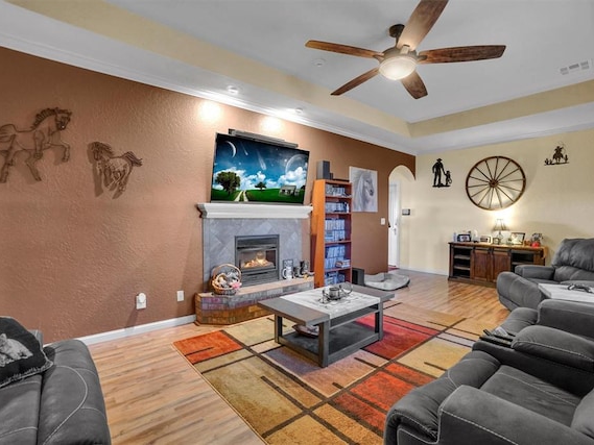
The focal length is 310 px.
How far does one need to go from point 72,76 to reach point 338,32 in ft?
8.45

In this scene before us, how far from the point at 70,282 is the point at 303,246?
2.88 metres

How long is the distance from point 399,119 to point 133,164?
4.38 meters

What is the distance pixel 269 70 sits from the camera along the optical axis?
3699 millimetres

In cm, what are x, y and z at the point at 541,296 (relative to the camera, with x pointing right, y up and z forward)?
(255, -77, 306)

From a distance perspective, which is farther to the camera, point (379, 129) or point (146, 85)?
point (379, 129)

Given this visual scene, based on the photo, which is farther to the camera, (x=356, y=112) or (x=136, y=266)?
(x=356, y=112)

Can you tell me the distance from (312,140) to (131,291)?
3271 mm

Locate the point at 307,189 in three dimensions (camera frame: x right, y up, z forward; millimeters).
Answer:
(177, 531, 4833)

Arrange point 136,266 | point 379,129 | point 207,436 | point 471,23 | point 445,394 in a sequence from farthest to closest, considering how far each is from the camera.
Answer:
point 379,129
point 136,266
point 471,23
point 207,436
point 445,394

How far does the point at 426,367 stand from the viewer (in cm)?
253

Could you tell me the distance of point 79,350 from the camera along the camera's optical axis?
1.86 m

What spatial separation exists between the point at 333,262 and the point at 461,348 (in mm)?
2407

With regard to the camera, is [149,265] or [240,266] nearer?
[149,265]

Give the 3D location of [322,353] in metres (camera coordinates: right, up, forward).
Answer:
(0.22, -1.10, 2.56)

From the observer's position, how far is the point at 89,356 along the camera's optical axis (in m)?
1.84

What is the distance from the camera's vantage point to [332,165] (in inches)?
205

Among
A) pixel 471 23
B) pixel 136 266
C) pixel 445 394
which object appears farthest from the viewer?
pixel 136 266

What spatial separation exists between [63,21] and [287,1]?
1.78 metres

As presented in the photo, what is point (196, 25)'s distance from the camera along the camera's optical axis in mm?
2937

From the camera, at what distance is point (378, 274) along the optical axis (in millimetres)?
5883

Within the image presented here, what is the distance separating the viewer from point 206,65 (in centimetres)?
321

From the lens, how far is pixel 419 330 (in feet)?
10.8
